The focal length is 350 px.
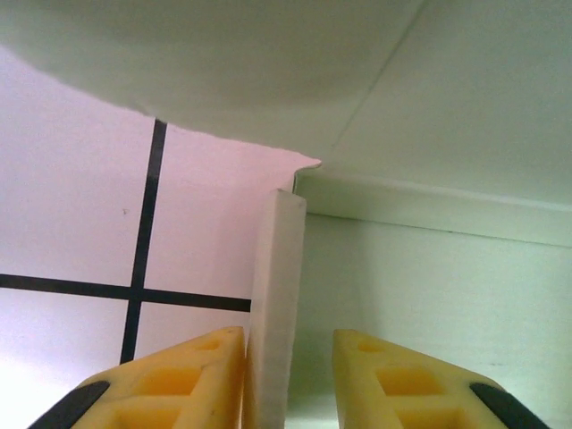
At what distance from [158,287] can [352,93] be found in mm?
88

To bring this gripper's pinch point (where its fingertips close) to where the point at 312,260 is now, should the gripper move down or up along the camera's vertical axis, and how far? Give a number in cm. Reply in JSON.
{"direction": "up", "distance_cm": 2.0}

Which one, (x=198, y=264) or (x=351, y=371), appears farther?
(x=198, y=264)

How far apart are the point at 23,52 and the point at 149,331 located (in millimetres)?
95

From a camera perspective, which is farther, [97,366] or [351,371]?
[97,366]

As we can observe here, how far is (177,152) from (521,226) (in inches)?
4.64

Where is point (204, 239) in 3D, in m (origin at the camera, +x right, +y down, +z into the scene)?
(-0.025, 0.007, 0.112)

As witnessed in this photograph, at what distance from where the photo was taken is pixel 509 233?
0.399 ft

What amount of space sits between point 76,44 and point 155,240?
0.213 ft

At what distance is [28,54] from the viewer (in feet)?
0.359

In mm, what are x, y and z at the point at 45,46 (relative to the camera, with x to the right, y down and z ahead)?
(-74, -53, 108)

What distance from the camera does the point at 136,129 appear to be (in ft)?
0.368

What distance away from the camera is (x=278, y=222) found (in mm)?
70

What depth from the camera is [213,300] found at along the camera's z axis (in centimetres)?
11.1

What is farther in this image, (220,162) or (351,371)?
(220,162)

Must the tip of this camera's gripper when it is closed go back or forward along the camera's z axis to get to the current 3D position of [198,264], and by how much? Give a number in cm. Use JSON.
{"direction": "forward", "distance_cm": 1.8}

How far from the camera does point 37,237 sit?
0.107m

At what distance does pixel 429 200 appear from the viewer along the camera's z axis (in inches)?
4.49

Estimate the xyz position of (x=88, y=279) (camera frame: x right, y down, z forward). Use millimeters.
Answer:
(-60, 19, 108)

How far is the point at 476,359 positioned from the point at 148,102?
0.138 m

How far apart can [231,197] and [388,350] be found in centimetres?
6.5

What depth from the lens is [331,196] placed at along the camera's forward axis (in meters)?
0.112

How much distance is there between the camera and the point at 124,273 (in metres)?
0.109

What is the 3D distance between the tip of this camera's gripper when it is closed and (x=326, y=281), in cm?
2.8

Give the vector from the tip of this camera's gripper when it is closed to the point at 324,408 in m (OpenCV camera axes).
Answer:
(0.011, 0.027, 0.017)
